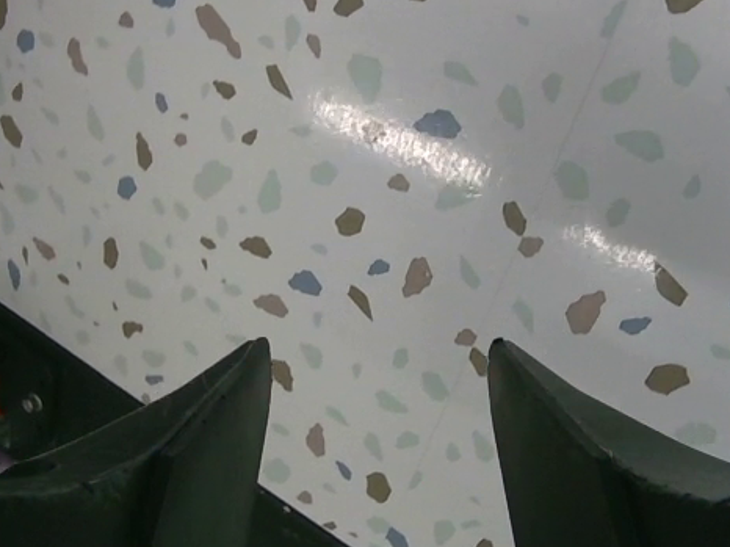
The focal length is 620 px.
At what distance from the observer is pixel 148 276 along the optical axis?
1.164ft

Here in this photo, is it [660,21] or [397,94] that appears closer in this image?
[660,21]

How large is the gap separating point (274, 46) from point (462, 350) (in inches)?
6.16

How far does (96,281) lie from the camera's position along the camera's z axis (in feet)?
1.24

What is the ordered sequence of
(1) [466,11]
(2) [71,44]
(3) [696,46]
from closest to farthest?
(3) [696,46] → (1) [466,11] → (2) [71,44]

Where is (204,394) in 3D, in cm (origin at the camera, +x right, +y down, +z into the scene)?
(-2.7, 2.0, 10.5)

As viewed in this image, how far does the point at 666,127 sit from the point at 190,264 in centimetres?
24.0

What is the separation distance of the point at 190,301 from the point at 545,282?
7.75 inches

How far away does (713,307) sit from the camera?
0.22 meters

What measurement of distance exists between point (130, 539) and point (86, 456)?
14 millimetres

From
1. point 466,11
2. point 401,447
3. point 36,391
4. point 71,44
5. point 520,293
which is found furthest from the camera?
point 36,391

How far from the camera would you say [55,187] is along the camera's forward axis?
0.37 meters

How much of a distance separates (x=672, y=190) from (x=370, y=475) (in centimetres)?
20.1

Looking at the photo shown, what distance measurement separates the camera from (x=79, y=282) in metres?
0.39

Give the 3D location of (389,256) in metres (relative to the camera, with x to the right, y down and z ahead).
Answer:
(0.011, -0.008, 0.275)

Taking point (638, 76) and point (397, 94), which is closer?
point (638, 76)

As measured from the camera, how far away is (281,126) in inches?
11.08

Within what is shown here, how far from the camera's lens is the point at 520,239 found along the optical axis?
24.3 centimetres

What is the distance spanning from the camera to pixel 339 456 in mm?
325

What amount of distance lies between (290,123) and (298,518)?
220mm

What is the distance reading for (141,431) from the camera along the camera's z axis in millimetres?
88

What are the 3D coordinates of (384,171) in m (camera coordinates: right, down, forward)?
(0.008, -0.043, 0.263)

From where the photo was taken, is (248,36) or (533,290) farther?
(248,36)
